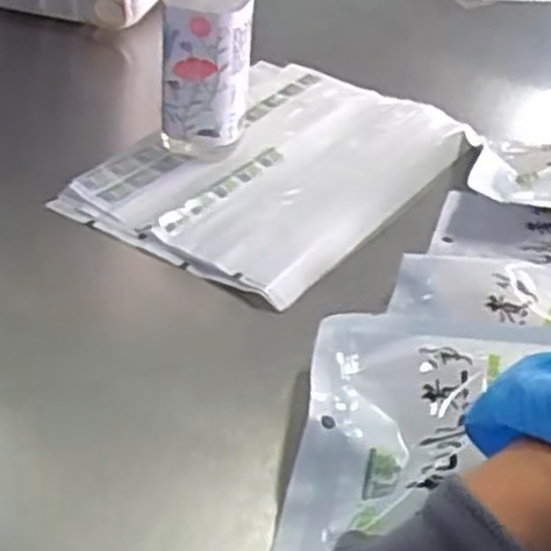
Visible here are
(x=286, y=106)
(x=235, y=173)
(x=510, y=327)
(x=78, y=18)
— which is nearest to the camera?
(x=510, y=327)

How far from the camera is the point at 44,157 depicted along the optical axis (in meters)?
0.90

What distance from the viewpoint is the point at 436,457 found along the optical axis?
1.414 feet

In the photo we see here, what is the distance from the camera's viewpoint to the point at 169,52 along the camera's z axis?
63.1 centimetres

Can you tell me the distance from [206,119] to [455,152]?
21.8 cm

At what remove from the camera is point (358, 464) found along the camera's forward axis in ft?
1.44

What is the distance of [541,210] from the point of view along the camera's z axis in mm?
600

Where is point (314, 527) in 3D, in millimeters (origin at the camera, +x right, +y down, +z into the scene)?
(18, 118, 430)

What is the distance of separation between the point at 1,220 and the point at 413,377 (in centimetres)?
58.9

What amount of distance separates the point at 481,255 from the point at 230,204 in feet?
0.59

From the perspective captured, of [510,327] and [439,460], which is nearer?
[439,460]

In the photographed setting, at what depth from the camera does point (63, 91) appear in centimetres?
86.8

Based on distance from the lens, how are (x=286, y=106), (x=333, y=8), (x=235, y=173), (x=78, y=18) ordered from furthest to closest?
(x=333, y=8)
(x=78, y=18)
(x=286, y=106)
(x=235, y=173)

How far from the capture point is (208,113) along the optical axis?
653 millimetres

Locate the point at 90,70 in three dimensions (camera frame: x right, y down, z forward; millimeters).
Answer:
(-189, -209, 866)

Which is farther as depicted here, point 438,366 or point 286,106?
point 286,106

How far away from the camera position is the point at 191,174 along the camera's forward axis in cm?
65.9

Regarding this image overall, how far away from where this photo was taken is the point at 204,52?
2.047ft

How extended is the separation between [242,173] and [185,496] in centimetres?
28.0

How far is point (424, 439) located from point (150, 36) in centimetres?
56.7

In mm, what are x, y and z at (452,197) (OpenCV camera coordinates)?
(134, -60, 659)

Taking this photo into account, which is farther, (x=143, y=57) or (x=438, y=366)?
(x=143, y=57)

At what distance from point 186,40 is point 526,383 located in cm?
39.8
